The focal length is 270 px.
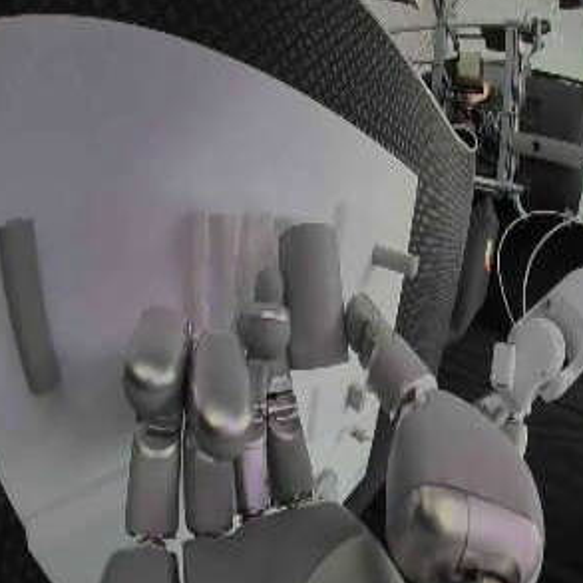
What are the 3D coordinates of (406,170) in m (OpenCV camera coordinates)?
(0.126, -0.113, 0.275)

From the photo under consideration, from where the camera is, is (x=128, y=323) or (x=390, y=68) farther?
(x=390, y=68)

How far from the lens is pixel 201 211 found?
0.395 ft

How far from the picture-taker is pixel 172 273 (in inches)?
4.85

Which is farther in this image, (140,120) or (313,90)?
(313,90)

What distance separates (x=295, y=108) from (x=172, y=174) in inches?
3.28

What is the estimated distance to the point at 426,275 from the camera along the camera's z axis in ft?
1.301

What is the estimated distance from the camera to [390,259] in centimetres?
22.3

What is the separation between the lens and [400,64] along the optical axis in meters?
0.239

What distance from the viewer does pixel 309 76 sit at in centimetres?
16.2

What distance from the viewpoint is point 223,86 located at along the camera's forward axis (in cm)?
12.2

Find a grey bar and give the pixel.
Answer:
[22,299]

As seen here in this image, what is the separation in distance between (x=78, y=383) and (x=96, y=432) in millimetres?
23

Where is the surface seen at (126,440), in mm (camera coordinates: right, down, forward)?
(-88, 58, 115)

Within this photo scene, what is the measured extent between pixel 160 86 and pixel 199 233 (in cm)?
5.8

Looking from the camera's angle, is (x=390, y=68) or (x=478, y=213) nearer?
(x=390, y=68)

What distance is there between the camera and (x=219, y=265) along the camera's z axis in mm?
134

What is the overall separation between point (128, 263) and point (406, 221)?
0.287 meters
